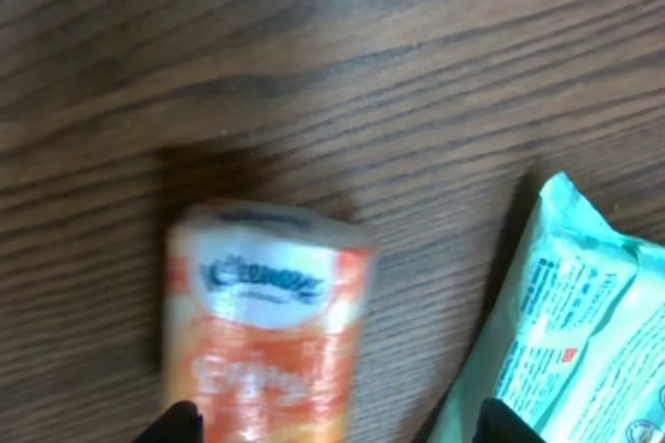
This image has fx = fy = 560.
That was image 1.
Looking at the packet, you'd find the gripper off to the left in this shot.
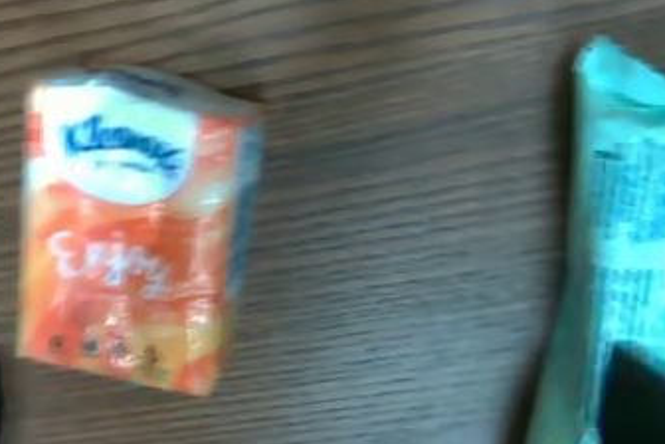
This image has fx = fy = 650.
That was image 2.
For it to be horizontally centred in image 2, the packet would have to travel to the right.
